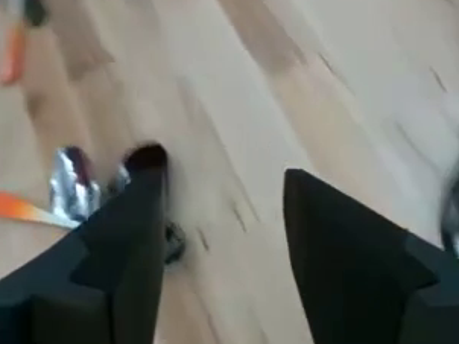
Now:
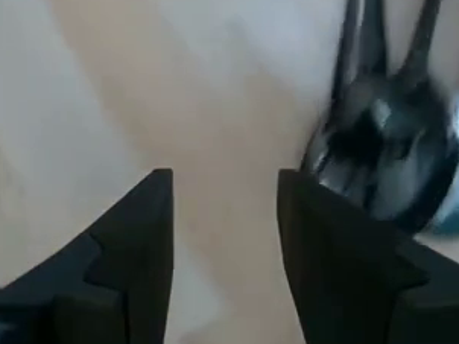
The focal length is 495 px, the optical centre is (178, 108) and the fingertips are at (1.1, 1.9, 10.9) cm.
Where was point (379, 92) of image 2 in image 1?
out of view
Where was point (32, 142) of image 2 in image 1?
[269, 191]
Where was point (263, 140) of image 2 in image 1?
[420, 198]
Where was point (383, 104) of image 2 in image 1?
out of view
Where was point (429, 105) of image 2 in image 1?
out of view
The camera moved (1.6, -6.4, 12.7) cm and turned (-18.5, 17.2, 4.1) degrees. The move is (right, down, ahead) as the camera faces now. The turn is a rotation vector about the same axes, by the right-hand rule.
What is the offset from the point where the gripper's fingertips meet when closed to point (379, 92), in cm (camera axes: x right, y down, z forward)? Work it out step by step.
Match in image 1: out of view, so can't triangulate
Depth by eye ≈ 15.5 cm
Right of the camera = (x − centre x) × depth / focal length = (379 − 178) × 15.5 / 495 = 6.3 cm
Down from the camera = (y − centre y) × depth / focal length = (92 − 108) × 15.5 / 495 = -0.5 cm
Offset = (right, down, depth) − fingertips = (6.3, -0.5, 15.5) − (1.1, 1.9, 10.9) = (5.2, -2.4, 4.6) cm
Between the fingers? no
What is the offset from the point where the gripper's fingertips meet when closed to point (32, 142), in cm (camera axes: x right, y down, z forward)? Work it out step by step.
Match in image 1: (269, 191)
Lens distortion: small
Corrected for the turn = (269, 191) rotated by (18.5, -17.2, -4.1) degrees = (118, 27)
Disparity in y = 27 − 142 = -115 px
Pixels from centre = 27 − 108 = -81 px
Depth = (focal length × move down − pixels from centre × move ahead) / disparity = (495 × (-6.4) − (-81) × 12.7) / (-115) = (-3168 − (-1028.7)) / (-115) = -2139.3 / (-115) = 18.6 cm
Right of the camera = (x − centre x) × depth / focal length = (32 − 178) × 18.6 / 495 = -5.5 cm
Down from the camera = (y − centre y) × depth / focal length = (142 − 108) × 18.6 / 495 = 1.3 cm
Offset = (right, down, depth) − fingertips = (-5.5, 1.3, 18.6) − (1.1, 1.9, 10.9) = (-6.6, -0.6, 7.7) cm
Between the fingers? no
